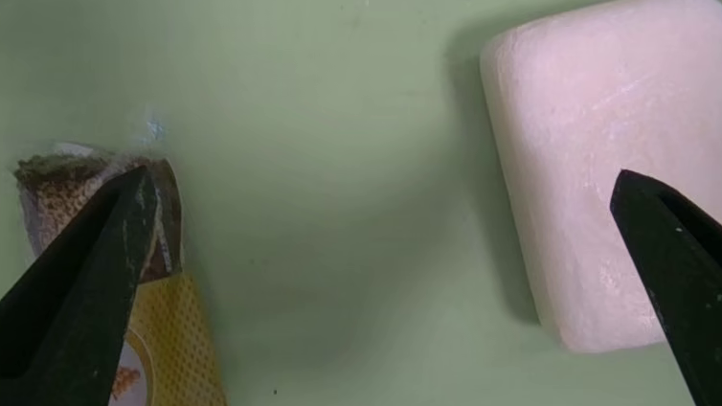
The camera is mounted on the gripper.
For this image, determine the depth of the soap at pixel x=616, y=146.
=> Approximately 6.1 inches
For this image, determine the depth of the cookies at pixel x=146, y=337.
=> Approximately 5.9 inches
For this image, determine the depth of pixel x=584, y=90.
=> Approximately 6.1 inches
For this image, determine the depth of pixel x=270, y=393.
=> Approximately 7.2 inches
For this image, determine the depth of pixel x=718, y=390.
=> Approximately 3.6 inches
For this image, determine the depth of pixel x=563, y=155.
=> Approximately 6.1 inches
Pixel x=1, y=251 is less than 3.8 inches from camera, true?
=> No
